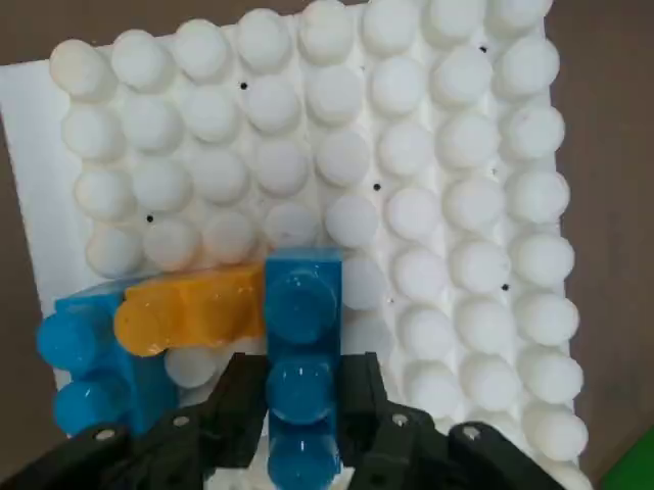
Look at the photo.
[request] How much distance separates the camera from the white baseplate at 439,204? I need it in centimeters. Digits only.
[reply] 20.4
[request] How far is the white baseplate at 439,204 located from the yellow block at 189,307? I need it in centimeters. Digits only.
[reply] 13.1
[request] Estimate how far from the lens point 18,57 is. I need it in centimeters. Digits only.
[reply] 22.1
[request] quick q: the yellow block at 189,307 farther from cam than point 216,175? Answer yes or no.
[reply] no
